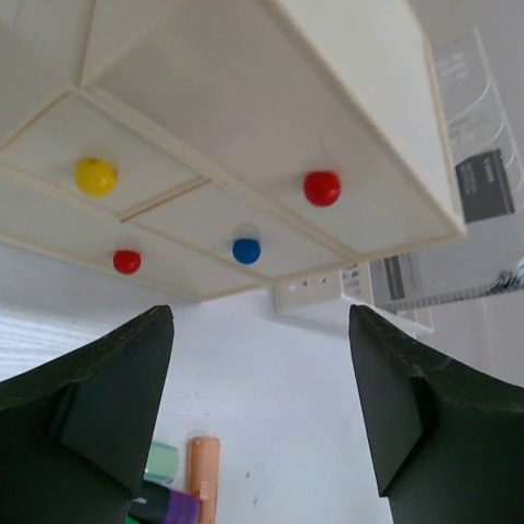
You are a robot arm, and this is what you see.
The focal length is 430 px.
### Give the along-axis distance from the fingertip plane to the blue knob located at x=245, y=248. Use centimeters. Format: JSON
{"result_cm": 10.5}

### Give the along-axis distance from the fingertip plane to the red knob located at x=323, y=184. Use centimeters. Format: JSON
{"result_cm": 8.2}

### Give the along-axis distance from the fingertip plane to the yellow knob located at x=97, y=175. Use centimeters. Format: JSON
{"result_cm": 7.6}

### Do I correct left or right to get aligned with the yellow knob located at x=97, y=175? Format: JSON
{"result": "left"}

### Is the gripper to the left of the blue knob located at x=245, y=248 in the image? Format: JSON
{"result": false}

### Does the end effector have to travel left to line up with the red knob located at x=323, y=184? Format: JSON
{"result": false}

